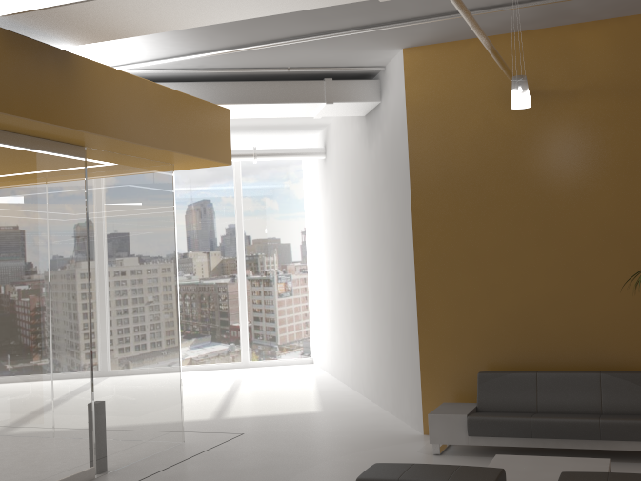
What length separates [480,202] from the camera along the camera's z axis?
9.59m

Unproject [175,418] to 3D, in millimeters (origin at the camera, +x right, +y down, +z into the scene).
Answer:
(-1675, 2058, 9771)

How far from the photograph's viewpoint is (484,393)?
358 inches

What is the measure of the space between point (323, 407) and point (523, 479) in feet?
17.4

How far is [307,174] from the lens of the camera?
17.5 m

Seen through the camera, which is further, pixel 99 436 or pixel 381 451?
pixel 381 451

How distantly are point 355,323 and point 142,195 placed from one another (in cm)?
500

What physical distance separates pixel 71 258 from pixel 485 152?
4.66 meters

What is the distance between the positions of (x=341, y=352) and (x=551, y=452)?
6280 millimetres

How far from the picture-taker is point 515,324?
9.44 metres

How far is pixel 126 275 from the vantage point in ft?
29.4

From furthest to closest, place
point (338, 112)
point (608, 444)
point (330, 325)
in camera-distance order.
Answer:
point (330, 325) > point (338, 112) > point (608, 444)

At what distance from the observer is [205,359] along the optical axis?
17372 millimetres

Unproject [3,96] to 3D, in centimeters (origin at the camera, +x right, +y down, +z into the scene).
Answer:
(-252, -114, 661)

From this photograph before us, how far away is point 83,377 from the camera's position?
821cm

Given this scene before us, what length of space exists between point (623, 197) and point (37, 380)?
620cm

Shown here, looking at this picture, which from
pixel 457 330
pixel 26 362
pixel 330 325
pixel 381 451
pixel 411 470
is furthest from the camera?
pixel 330 325

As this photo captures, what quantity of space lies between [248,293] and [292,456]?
8.82 metres

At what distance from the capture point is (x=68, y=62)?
742 cm

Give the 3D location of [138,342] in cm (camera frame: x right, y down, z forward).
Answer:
(-197, 110, 913)

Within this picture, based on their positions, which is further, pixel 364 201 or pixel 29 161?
pixel 364 201

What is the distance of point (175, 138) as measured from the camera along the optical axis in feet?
30.0

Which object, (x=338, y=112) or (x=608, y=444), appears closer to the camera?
(x=608, y=444)
